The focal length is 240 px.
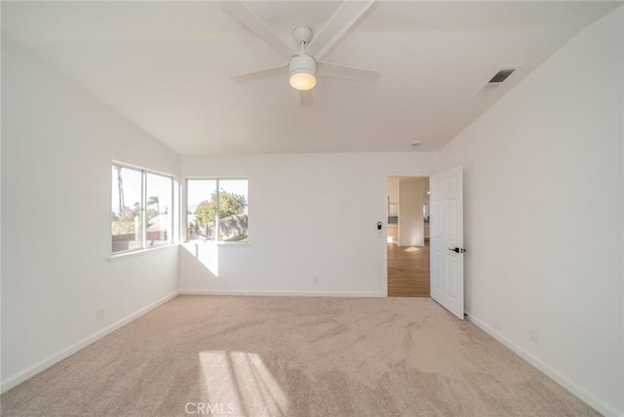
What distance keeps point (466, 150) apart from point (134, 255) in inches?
192

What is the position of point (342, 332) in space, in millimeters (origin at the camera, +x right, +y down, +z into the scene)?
(376, 1514, 2912)

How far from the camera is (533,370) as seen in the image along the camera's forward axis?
2.19 metres

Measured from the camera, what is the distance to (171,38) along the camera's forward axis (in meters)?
2.00

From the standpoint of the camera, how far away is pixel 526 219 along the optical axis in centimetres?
238

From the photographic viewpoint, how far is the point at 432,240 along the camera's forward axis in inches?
164

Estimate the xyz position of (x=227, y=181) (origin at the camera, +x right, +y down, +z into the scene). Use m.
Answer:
(-1.60, -0.52, 4.51)

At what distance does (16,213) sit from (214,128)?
2167mm

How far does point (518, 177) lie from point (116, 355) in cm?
452

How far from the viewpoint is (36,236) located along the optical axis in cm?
217

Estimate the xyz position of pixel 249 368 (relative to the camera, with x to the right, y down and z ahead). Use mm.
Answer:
(-588, 1496, 2229)

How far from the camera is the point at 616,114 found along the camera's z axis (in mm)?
1659

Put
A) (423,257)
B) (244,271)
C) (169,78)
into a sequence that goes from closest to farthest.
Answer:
(169,78) → (244,271) → (423,257)

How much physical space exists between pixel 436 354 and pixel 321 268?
2.19 meters

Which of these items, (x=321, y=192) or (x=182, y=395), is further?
(x=321, y=192)

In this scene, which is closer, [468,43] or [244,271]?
[468,43]

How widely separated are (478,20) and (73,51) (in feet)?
11.2

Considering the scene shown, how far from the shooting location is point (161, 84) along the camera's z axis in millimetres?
2541

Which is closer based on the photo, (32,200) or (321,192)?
(32,200)

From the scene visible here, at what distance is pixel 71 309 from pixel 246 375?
1982 millimetres

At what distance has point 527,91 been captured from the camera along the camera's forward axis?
2.34 metres

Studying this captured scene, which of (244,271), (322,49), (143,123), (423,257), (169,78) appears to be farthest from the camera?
(423,257)

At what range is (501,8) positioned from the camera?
5.57 ft
